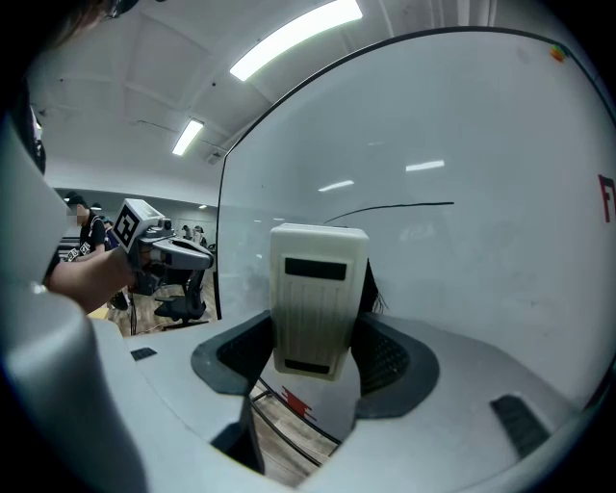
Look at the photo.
(1) Which is farther from the spot the photo was taken from, the eraser near x=317, y=299 or the spot at x=263, y=172?
Solution: spot at x=263, y=172
(2) What's the 3D distance the spot at x=381, y=148 to the spot at x=283, y=323? Answer in cm. A rough figure will do. Leave out the unit.
Solution: 22
(3) Say the depth of the spot at x=437, y=289. Answer in cm. A rough figure will do. Leave out the unit.
Solution: 12
(4) The spot at x=249, y=257 is how far from the camera? Answer in cm. A rough figure will do. Leave out the unit.
Solution: 39
(5) Find the distance between the spot at x=283, y=323 and the camera. Answer in cm. A rough figure will do. Leave out the unit.
Solution: 8
